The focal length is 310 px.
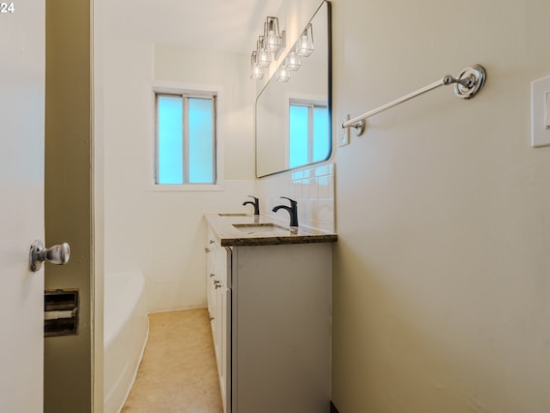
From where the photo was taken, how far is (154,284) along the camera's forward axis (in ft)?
9.83

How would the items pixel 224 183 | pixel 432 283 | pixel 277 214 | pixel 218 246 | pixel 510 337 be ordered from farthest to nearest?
pixel 224 183, pixel 277 214, pixel 218 246, pixel 432 283, pixel 510 337

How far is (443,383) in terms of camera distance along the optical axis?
859mm

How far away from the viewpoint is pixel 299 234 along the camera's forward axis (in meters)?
1.50

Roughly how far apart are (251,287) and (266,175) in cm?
153

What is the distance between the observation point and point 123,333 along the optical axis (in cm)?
176

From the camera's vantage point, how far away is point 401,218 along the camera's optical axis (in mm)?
1023

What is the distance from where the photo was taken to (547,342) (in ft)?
1.99

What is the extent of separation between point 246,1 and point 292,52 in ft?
2.35

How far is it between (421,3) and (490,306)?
2.86ft

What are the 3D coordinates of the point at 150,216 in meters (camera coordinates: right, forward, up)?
(-1.20, 2.99, -0.09)

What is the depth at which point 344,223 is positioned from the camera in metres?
1.41

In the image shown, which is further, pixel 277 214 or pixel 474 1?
pixel 277 214

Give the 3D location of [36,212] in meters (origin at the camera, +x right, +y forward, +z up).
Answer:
(-0.52, 0.68, -0.01)

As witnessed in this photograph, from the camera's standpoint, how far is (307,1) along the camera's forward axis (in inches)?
70.6

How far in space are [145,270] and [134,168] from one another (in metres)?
0.96

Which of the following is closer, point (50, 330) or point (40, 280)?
point (40, 280)

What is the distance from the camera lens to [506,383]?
0.69m

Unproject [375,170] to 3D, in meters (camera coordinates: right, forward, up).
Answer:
(0.38, 1.17, 0.14)

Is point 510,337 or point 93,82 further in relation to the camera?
point 93,82

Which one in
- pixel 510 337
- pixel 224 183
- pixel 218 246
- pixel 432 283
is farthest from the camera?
pixel 224 183

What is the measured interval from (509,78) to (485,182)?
0.75ft

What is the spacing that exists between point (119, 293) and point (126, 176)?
1041 mm
